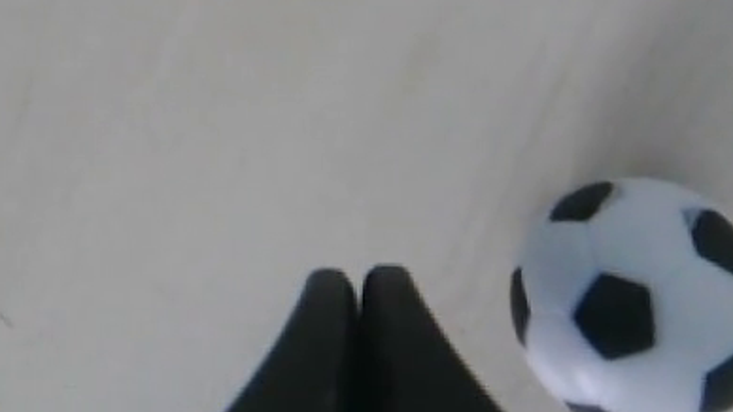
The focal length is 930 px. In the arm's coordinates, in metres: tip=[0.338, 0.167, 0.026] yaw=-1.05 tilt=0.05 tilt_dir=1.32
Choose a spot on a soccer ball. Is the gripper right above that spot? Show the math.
Soccer ball: pixel (639, 305)
Going straight down, the gripper lands at: (367, 223)
Error right in the picture ≈ 0.033 m
Error up in the picture ≈ 0.006 m, after correcting for the viewing angle (in raw pixels, the point is below the landing spot)
Picture right, in the arm's axes = (cos(yaw), sin(yaw)) = (cos(-1.05), sin(-1.05)) = (0.498, -0.867)
Picture up, in the arm's axes = (-sin(yaw), cos(yaw)) = (0.867, 0.498)
Move = error right × picture right + error up × picture up = 0.033 × (0.498, -0.867) + 0.006 × (0.867, 0.498) = (0.022, -0.026) m
New position = tip + move = (0.338, 0.167) + (0.022, -0.026) = (0.360, 0.141) m
Distance to move = √(0.022² + (-0.026)²) = 0.034 m
Lined up (within 0.02 m)? 0.034 ≥ 0.02, so no
